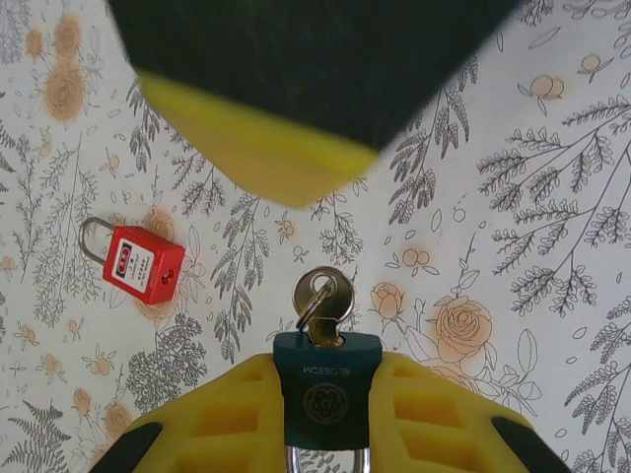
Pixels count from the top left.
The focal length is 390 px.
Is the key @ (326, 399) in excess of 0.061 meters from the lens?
Yep
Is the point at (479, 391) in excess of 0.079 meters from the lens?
Yep
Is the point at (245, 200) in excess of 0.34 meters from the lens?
Nope
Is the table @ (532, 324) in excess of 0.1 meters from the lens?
Yep
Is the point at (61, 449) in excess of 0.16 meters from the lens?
Yep
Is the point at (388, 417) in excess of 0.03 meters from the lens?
Yep
